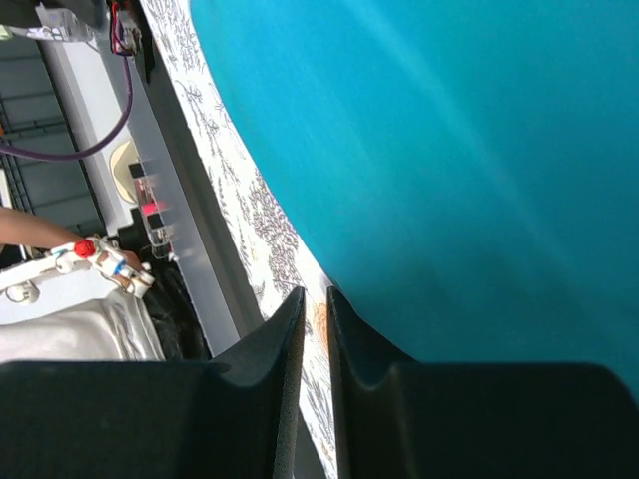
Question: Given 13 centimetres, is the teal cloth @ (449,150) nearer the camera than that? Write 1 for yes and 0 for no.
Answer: 1

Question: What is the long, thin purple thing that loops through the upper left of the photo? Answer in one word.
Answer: Cable

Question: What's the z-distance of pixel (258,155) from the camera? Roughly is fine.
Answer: around 18 centimetres

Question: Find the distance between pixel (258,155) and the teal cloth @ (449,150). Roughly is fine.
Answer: around 11 centimetres

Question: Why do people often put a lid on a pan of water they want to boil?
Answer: A lid keeps the heat in, so the water boils faster.

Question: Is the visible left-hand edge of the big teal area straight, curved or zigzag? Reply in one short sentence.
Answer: The edge of the teal area is curved.

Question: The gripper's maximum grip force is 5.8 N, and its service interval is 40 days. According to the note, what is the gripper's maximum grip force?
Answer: It is 5.8 N.

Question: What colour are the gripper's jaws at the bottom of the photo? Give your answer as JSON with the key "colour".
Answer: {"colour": "black"}

